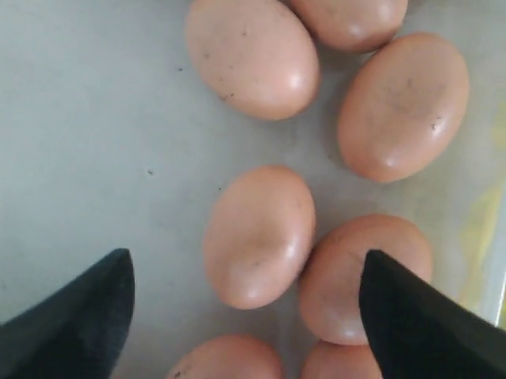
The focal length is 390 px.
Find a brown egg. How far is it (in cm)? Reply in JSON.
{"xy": [403, 110], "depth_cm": 13.3}
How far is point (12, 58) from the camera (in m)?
0.187
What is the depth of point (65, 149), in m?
0.188
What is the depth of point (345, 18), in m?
0.136
